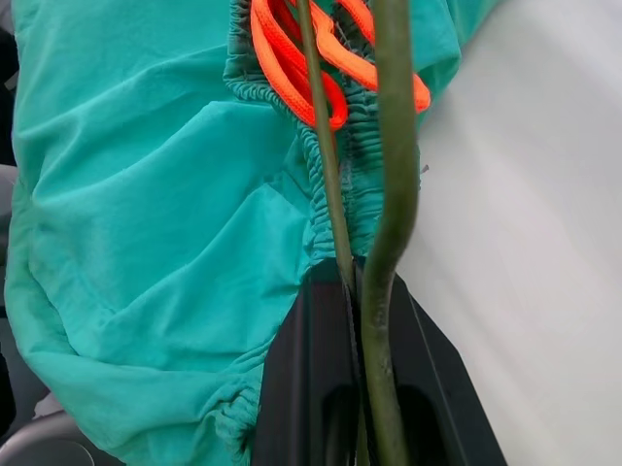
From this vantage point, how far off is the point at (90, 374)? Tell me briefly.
Depth: 0.114 m.
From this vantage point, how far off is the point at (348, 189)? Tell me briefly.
Depth: 0.112 m.
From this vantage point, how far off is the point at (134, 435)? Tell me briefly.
Depth: 0.109 m.
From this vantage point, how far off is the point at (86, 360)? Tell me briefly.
Depth: 0.118 m.
